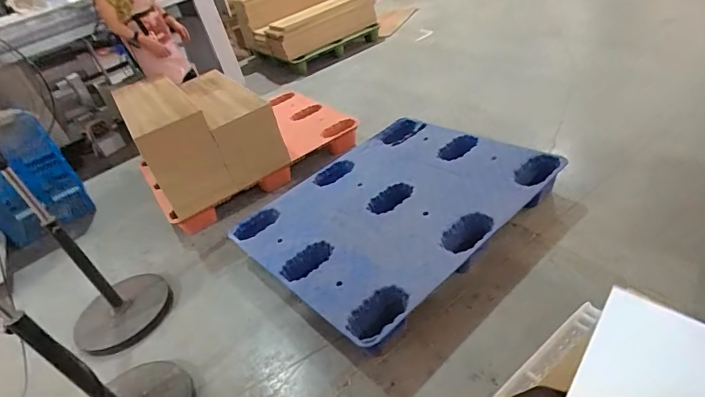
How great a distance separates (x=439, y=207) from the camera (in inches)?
71.03

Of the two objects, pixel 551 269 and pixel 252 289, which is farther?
pixel 252 289

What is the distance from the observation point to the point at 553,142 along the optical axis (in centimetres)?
232.9

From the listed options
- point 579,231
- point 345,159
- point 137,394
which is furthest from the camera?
point 345,159

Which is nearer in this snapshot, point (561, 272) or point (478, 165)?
point (561, 272)

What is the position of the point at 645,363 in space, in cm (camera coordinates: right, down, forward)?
(30.0, 16.9, 45.3)

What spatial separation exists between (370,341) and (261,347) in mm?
455

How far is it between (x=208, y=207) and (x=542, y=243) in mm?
1616

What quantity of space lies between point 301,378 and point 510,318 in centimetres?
73.4

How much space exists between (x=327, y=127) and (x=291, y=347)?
145.9 centimetres

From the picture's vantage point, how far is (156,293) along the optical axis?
1933mm

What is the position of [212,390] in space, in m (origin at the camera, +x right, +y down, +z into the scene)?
(-0.487, 0.669, 1.541)

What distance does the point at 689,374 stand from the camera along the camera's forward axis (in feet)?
1.450

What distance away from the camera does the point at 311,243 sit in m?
1.805

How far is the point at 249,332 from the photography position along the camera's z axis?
1.773m

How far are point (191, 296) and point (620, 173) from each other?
2.060m

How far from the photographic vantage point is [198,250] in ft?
7.235

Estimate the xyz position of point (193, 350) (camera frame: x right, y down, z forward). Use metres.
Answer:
(-0.611, 0.584, 1.700)

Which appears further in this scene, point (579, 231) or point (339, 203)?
point (339, 203)

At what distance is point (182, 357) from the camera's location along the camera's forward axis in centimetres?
166.0

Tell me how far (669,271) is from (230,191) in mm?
1898

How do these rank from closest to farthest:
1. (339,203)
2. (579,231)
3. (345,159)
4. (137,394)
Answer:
(137,394) < (579,231) < (339,203) < (345,159)

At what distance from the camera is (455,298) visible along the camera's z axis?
1562 mm
